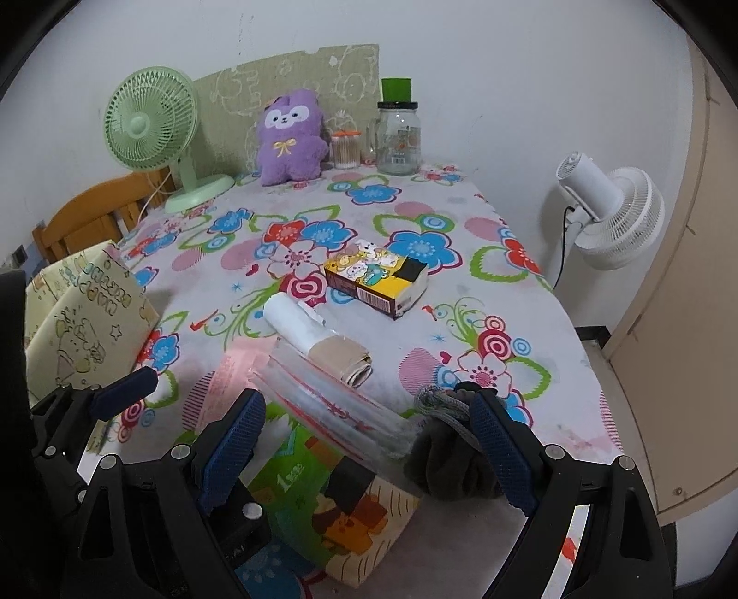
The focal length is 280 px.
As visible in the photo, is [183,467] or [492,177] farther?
[492,177]

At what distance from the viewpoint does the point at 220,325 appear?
0.22 meters

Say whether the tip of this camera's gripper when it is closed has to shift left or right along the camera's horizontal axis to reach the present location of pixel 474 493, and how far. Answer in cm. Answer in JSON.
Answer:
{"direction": "right", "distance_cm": 5.0}

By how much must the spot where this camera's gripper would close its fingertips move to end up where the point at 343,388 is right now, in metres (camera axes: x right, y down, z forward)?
(-0.014, 0.002, 0.018)

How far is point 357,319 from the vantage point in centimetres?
22.0

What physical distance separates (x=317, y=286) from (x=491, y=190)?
0.59 m

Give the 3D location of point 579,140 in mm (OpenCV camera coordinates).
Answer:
(560, -463, 479)

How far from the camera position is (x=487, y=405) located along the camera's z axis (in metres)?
0.10

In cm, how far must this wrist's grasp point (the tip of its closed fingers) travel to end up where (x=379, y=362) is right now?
6.2

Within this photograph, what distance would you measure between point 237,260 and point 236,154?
456 mm

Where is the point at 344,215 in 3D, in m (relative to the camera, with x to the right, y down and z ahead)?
(-0.029, -0.131, 0.355)

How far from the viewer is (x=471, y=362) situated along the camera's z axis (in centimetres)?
18.6

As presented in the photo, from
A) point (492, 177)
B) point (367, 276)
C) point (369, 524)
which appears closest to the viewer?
point (369, 524)

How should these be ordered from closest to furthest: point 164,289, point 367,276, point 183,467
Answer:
point 183,467 → point 367,276 → point 164,289

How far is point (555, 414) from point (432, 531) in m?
0.11

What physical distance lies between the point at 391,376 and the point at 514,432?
0.353ft

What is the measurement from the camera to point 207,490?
0.06 meters

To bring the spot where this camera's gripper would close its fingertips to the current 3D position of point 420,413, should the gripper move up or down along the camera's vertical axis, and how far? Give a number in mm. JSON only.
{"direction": "down", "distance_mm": 22}

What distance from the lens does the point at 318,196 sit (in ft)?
1.37

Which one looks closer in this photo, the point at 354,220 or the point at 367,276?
the point at 367,276

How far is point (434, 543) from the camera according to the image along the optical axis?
0.11m

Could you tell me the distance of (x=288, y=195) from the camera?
43.4 centimetres

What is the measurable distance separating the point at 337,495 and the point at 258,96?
71.4cm

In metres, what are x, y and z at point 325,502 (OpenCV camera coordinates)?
(-0.018, 0.082, 0.104)

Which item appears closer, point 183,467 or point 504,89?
point 183,467

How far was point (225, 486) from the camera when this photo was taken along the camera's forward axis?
70 millimetres

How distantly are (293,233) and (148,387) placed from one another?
24.1 centimetres
